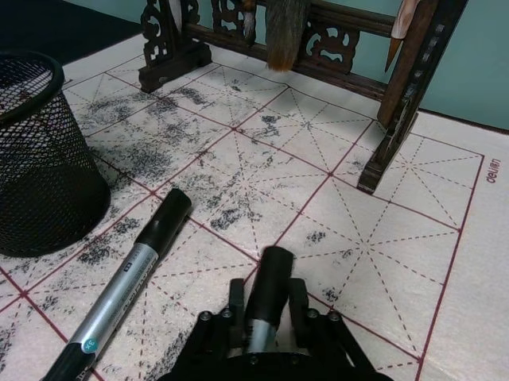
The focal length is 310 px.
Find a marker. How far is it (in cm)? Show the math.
Pixel: (153, 244)
Edges: (108, 283), (132, 300)
Apparent size = √((132 − 108)² + (300 − 283)²) = 29 px
Real size ≈ 1.6 cm
Depth = focal length × real size ÷ apparent size = 310 × 1.6 ÷ 29 = 17.1 cm
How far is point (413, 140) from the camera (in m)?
0.284
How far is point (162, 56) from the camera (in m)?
0.333
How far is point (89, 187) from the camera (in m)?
0.204
